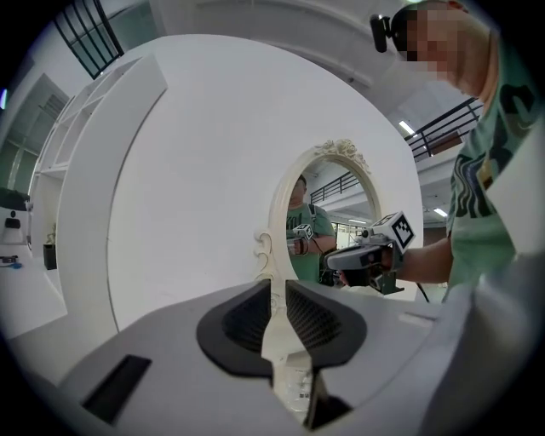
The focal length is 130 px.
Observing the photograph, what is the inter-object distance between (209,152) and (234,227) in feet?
0.962

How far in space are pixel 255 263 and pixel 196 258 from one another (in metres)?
0.198

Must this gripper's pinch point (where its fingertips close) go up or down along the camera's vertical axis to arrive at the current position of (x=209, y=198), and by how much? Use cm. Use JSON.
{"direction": "up", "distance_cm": 11.5}

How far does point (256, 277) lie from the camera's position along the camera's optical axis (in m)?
0.387

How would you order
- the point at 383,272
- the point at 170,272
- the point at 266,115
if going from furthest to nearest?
the point at 266,115 → the point at 170,272 → the point at 383,272

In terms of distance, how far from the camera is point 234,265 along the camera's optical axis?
0.392 meters

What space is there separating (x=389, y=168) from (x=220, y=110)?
2.946ft

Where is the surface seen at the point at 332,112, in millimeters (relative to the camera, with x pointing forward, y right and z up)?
(500, 289, 518)

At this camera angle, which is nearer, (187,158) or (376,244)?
(376,244)

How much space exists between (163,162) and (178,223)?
0.264m

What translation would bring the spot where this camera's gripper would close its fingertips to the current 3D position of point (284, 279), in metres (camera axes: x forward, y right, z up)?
(0.283, 0.027, -0.150)

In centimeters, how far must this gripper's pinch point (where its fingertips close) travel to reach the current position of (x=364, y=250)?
17.4

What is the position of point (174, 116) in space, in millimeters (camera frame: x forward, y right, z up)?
(415, -460, 471)

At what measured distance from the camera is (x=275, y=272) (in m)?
0.395

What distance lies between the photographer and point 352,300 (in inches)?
2.38

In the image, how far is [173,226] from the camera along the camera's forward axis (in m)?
0.378

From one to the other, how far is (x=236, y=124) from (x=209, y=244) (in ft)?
1.534

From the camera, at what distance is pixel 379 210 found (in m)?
0.508

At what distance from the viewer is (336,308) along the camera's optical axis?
0.057m

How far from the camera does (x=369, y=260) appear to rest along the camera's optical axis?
0.189m

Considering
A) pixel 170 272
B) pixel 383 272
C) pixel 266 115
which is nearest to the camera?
pixel 383 272

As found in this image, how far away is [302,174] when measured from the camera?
1.519ft

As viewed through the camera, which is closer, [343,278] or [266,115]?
[343,278]

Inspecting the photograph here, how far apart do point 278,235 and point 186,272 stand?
0.342m

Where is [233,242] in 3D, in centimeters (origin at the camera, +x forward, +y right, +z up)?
(39.8, -12.9, -8.0)

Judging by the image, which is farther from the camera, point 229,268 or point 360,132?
point 360,132

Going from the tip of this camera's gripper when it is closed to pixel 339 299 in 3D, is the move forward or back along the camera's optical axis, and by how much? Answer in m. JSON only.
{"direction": "back", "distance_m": 0.045}
